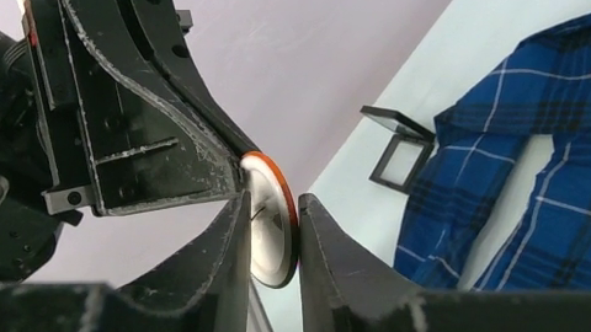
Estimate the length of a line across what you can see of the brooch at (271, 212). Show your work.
Physical size ≈ 4.0 cm
Opposite edges: (265, 155), (279, 288)
Size in the image = sqrt((279 - 265)^2 + (288 - 155)^2) = 134 px
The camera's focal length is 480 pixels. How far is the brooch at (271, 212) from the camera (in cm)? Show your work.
Distance = focal length * physical size / size in the image = 480 * 4.0 / 134 = 14.3 cm
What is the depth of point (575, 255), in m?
0.351
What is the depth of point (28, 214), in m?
0.276
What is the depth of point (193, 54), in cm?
62.6
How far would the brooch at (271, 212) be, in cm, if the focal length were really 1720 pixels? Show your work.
Distance = focal length * physical size / size in the image = 1720 * 4.0 / 134 = 51.3 cm
